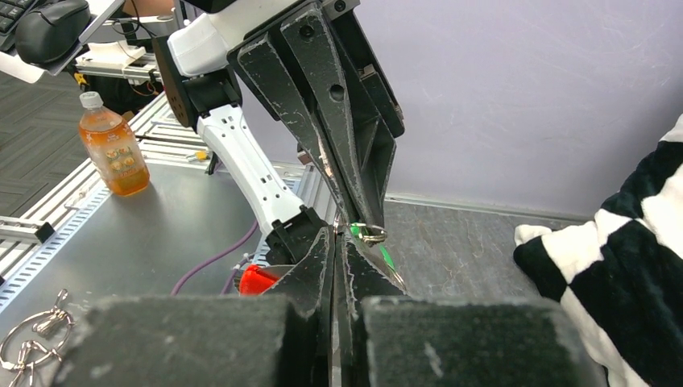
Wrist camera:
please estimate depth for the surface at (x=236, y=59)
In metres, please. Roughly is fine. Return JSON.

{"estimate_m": 0.18}

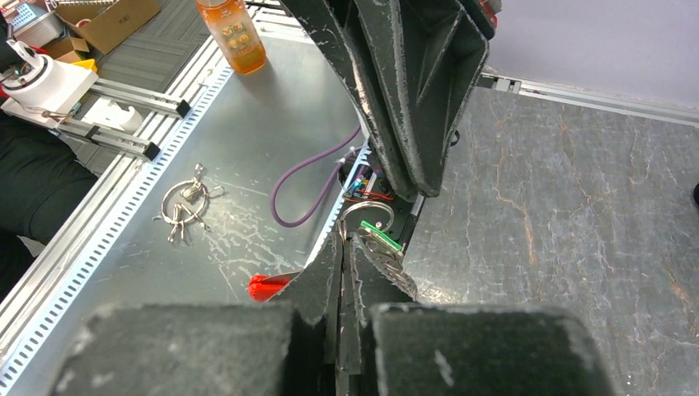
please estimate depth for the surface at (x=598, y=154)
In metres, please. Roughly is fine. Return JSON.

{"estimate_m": 0.54}

